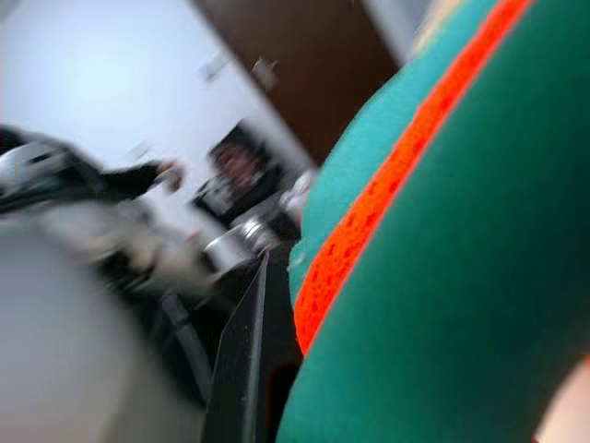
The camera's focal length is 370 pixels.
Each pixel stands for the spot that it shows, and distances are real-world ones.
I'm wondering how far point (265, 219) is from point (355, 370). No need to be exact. approx 37 centimeters
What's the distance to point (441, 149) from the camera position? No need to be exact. It's roughly 5 centimeters from the lens.
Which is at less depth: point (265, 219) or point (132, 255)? That's point (132, 255).
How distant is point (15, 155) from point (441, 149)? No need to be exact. Looks like 32 centimeters.
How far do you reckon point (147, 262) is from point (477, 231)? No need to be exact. That's roughly 32 centimeters.
